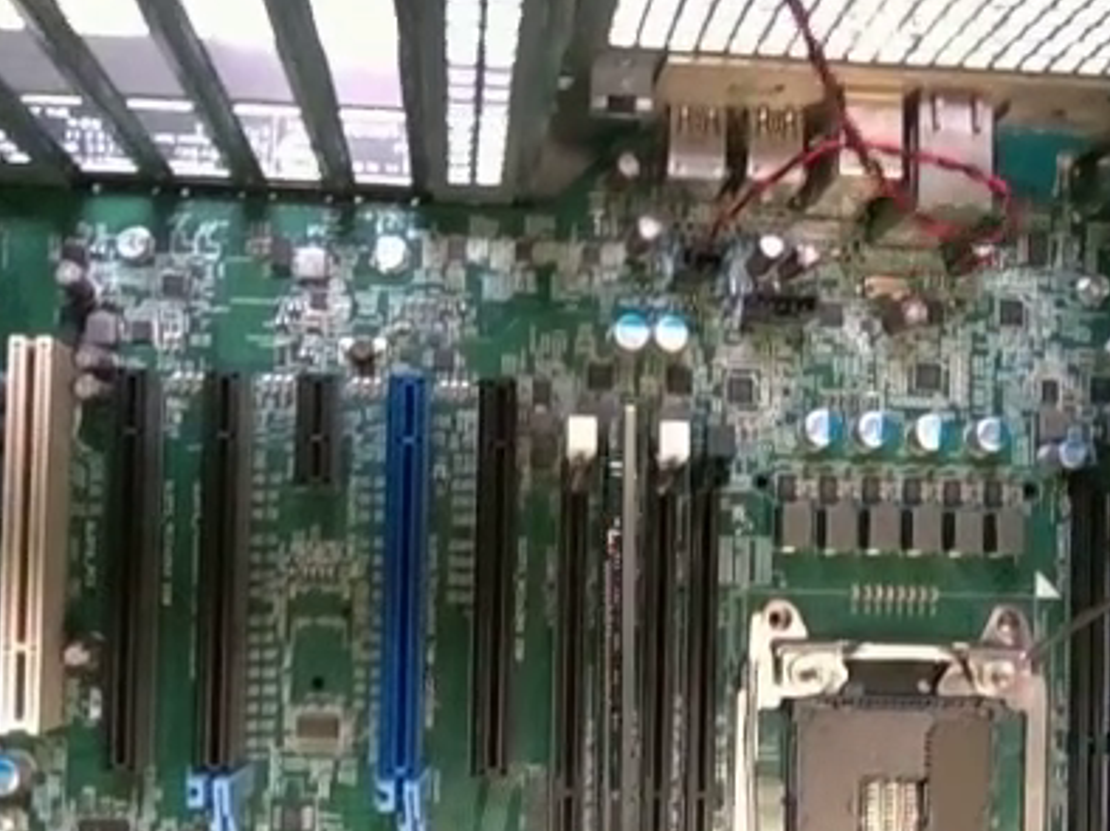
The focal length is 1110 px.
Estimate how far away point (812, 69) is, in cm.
23.1
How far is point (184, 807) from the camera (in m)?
0.254
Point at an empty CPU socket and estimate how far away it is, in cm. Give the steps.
Location: (900, 784)
Opposite edges: (796, 818), (991, 824)
Apparent span = √((991 − 796)² + (824 − 818)²) = 195 px
True span ≈ 4.8 cm
Distance from the camera = focal length × true span ÷ apparent span = 1110 × 4.8 ÷ 195 = 27.3 cm
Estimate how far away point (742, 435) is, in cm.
26.4
